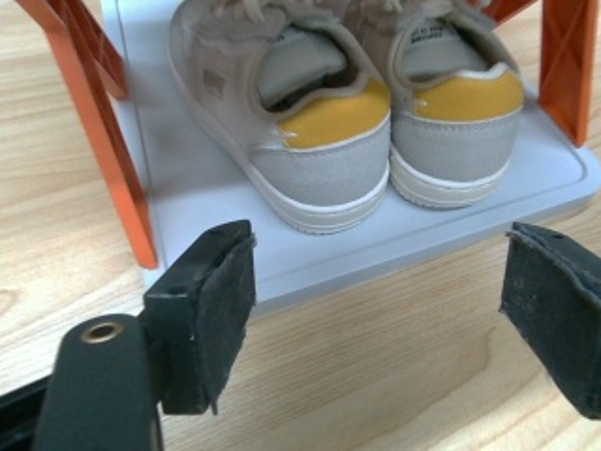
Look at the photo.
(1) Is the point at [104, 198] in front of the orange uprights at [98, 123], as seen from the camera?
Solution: no
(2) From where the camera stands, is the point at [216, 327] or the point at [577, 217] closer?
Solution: point at [216, 327]
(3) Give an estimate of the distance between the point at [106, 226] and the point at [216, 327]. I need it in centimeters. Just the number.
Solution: 14.6
